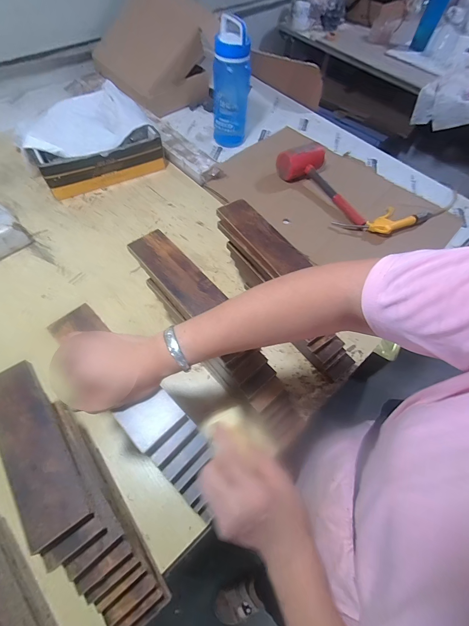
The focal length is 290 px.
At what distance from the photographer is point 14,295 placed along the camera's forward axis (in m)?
0.618

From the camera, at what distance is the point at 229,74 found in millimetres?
801

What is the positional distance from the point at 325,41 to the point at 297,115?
83.6 cm

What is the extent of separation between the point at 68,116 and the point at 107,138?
139 millimetres

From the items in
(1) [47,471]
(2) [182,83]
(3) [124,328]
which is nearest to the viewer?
(1) [47,471]

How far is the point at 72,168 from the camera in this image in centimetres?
72.2

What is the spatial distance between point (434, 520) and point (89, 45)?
1636 millimetres

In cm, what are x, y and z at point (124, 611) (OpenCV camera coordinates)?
(-13.1, 35.3, 34.7)

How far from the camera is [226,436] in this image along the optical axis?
0.325 meters

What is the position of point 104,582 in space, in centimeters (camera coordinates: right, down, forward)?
(-14.6, 30.2, 32.8)

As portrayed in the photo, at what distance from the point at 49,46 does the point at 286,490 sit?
5.092 ft

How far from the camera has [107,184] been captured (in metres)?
0.789

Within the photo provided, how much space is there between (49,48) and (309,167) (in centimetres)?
106.3

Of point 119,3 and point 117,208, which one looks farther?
point 119,3

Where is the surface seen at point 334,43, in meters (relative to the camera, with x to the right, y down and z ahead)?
(0.516, -1.386, 1.507)

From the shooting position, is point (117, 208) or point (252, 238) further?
point (117, 208)

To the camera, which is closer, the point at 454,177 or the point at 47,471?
the point at 47,471

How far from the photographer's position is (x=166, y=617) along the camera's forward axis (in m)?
0.989

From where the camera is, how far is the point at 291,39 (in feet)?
5.343

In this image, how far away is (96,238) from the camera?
71.1 centimetres

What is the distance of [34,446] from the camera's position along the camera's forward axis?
1.139ft

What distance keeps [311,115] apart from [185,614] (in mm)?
1837

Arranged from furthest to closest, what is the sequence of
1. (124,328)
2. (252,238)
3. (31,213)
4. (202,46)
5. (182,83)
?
(182,83) > (202,46) > (31,213) > (124,328) > (252,238)
